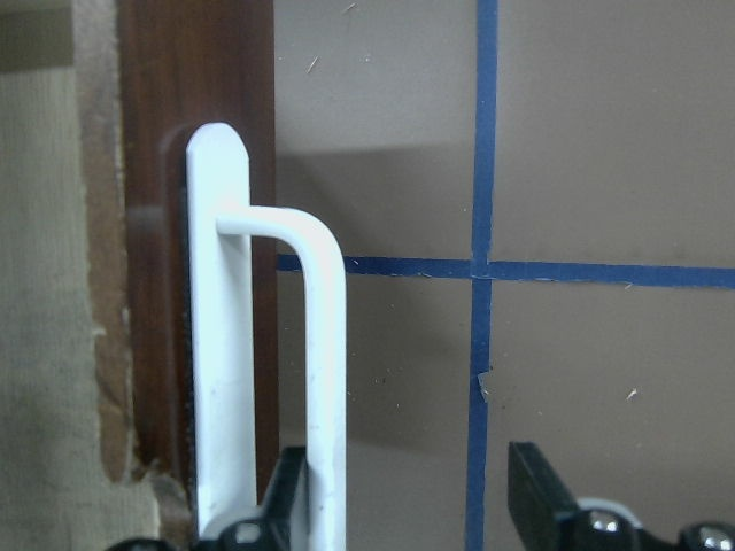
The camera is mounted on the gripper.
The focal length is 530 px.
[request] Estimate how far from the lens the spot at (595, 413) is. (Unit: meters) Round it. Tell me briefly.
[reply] Along the camera's viewing axis, the spot at (595, 413) is 0.27 metres out.
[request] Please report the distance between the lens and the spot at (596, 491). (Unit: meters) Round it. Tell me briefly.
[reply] The spot at (596, 491) sits 0.27 metres from the camera.
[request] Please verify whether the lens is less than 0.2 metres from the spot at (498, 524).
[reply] no
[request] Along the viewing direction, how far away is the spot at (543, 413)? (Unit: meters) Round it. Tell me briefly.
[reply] The spot at (543, 413) sits 0.27 metres from the camera.
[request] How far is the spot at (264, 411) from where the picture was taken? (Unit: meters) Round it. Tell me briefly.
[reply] Measured from the camera, the spot at (264, 411) is 0.18 metres away.
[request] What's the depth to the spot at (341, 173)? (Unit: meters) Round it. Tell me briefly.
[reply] Looking through the camera, the spot at (341, 173) is about 0.29 metres away.
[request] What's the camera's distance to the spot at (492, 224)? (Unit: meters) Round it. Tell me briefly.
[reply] The range from the camera to the spot at (492, 224) is 0.27 metres.
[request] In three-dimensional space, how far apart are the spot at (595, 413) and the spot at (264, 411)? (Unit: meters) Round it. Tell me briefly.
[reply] The straight-line distance between the spot at (595, 413) and the spot at (264, 411) is 0.17 metres.
